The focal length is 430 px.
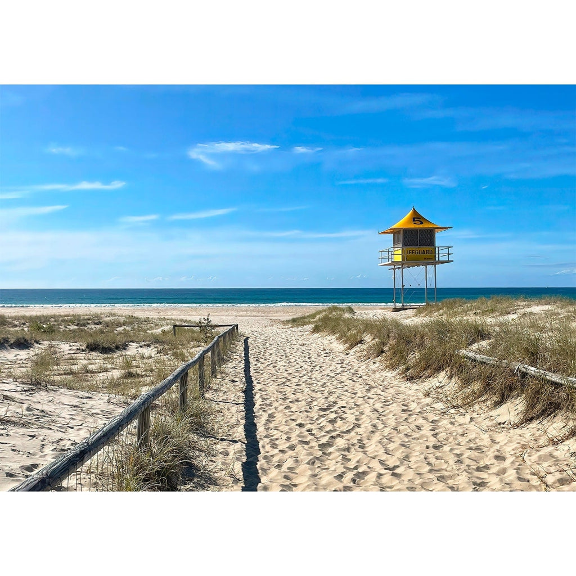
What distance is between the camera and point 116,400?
22.9 feet

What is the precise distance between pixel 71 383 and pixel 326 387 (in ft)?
15.6

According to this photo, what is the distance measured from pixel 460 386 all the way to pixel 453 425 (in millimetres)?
1388

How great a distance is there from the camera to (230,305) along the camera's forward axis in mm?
61938

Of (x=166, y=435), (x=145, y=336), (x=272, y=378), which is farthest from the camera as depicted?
(x=145, y=336)

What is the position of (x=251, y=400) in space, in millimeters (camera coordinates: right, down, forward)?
(-647, 2000, 7586)

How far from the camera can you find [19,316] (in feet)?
81.5

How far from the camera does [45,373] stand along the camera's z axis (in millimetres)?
8469

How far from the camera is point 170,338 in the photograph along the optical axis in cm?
1577

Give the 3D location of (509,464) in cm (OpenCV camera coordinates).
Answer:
(235, 188, 452)

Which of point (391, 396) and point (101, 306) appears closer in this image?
point (391, 396)

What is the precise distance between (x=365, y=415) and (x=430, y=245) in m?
25.0

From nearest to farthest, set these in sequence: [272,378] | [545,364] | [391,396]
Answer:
[545,364]
[391,396]
[272,378]

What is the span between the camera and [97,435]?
3338 mm

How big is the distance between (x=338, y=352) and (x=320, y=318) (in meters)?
9.95

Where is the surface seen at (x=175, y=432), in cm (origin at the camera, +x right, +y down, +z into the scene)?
(-124, 160, 470)

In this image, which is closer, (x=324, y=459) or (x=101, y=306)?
(x=324, y=459)

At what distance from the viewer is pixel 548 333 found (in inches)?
332

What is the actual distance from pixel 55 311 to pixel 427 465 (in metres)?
53.6

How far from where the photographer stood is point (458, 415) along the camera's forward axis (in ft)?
21.0

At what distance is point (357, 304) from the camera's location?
6081 cm

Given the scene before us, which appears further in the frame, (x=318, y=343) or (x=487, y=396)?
(x=318, y=343)

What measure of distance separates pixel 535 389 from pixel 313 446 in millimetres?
3085
